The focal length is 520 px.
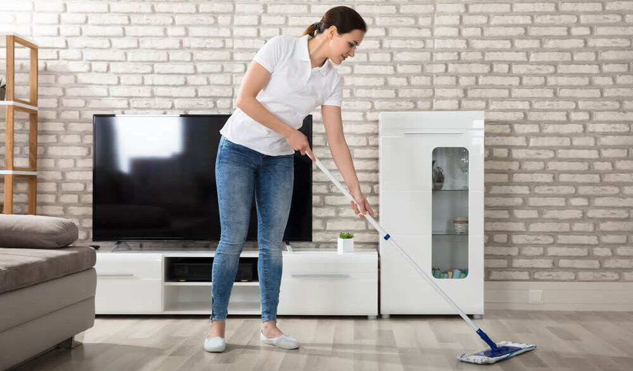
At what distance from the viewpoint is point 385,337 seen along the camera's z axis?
2400 millimetres

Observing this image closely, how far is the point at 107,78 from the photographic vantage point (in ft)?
10.5

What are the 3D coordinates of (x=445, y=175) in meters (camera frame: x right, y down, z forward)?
(0.72, -0.06, 2.90)

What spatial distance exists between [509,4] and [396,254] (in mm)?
1679

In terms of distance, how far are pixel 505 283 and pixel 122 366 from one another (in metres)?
2.20

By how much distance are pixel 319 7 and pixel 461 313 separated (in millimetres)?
2039

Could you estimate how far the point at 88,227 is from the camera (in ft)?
10.5

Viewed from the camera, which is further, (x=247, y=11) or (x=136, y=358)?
(x=247, y=11)

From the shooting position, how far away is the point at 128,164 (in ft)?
9.88

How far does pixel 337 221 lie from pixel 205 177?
82 centimetres

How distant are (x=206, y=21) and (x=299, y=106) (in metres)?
1.47

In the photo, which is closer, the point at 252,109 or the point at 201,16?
the point at 252,109

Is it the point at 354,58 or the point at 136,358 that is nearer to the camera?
the point at 136,358

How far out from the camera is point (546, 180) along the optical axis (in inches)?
124

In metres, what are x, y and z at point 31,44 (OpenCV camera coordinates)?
(-1.69, -0.84, 3.10)

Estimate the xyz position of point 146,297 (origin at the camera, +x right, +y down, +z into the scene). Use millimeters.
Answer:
(-912, 600, 2805)

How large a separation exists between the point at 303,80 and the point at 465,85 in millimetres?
1503

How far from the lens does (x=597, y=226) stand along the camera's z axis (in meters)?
3.13

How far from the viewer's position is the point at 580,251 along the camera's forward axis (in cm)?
313

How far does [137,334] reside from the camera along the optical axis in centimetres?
244

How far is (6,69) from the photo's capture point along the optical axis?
3164 mm
